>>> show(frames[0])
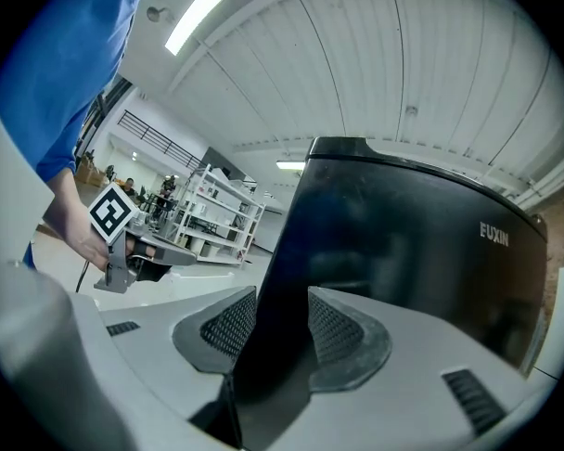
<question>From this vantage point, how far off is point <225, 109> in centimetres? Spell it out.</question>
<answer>Two hundred one centimetres</answer>
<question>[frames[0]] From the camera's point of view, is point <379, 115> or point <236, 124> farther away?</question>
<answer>Point <236, 124></answer>
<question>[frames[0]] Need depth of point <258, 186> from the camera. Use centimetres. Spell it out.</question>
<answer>Four hundred sixty-two centimetres</answer>
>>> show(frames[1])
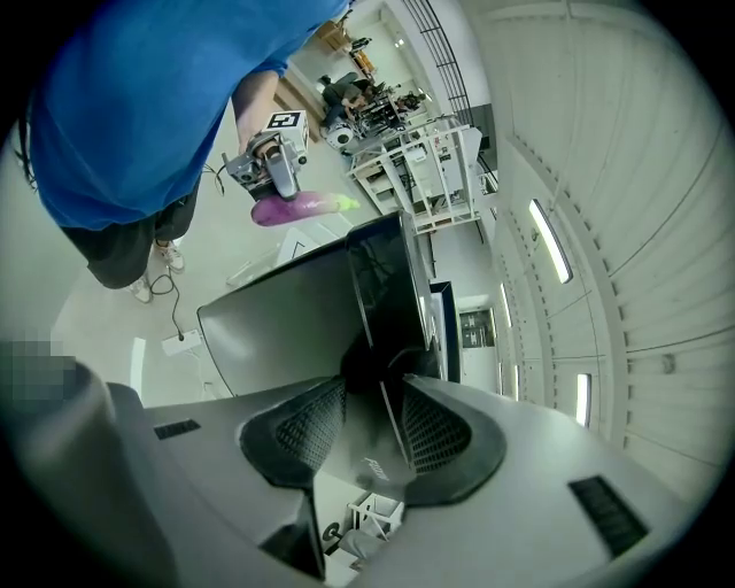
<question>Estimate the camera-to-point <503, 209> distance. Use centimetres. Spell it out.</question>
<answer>Three hundred forty-three centimetres</answer>
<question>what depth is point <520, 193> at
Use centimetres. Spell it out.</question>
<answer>Two hundred forty-seven centimetres</answer>
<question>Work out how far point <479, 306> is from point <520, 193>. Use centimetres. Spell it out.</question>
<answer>Four hundred seven centimetres</answer>
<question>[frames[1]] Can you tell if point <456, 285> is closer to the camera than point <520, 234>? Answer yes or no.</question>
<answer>No</answer>
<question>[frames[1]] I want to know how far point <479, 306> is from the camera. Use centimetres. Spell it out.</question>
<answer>Five hundred fifty-nine centimetres</answer>
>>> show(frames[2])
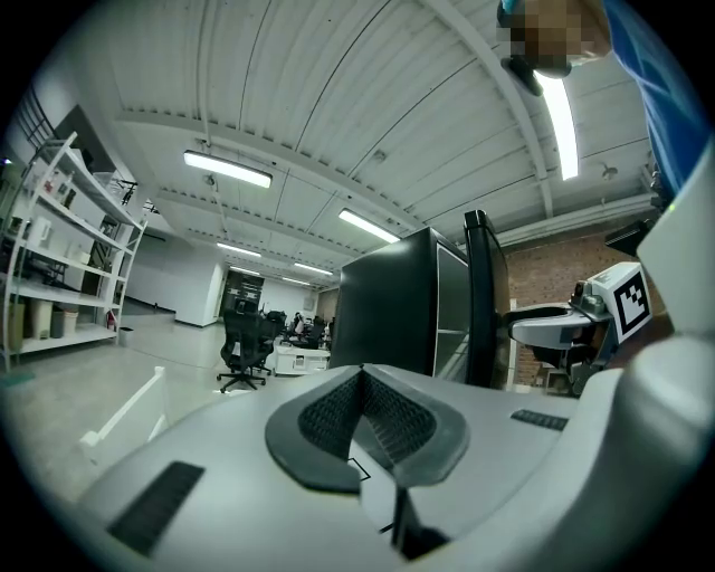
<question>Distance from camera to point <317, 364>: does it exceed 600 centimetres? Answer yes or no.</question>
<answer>No</answer>
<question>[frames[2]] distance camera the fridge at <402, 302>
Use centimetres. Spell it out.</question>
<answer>Thirty centimetres</answer>
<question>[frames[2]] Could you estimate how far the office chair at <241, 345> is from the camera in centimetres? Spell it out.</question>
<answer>One hundred seventy centimetres</answer>
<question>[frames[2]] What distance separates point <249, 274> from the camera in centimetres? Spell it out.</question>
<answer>Four hundred eighty-seven centimetres</answer>
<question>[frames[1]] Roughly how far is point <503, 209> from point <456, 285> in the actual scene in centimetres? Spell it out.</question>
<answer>Three hundred seven centimetres</answer>
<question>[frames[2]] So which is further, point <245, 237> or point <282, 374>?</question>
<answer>Point <245, 237></answer>
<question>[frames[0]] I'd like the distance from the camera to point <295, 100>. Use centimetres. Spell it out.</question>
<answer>One hundred fifty centimetres</answer>
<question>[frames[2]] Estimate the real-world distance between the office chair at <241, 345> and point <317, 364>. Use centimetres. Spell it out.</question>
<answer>One hundred fifty centimetres</answer>
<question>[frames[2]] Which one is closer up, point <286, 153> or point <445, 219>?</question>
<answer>Point <286, 153></answer>
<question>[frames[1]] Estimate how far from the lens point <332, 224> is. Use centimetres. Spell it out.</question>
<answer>Eighty-four centimetres</answer>
